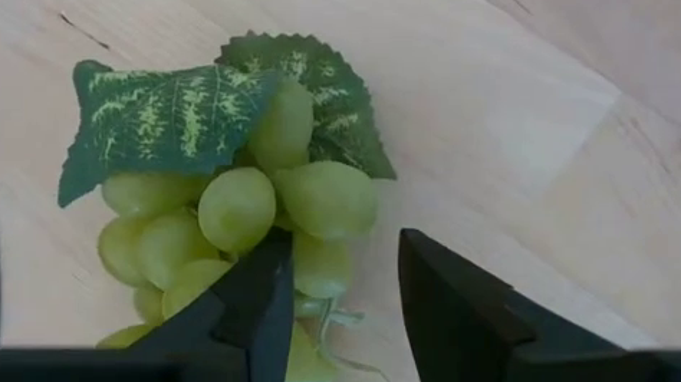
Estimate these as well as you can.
Any idea how far the spot at <272, 362> is from the spot at <595, 92> in inches? Just the number.
4.4
How far off is the spot at <492, 243> from the spot at <341, 158> in inches? Just the number.
2.3
Of the two, the spot at <515, 125> and the spot at <341, 158>, which is closest to the camera?
spot at <341, 158>
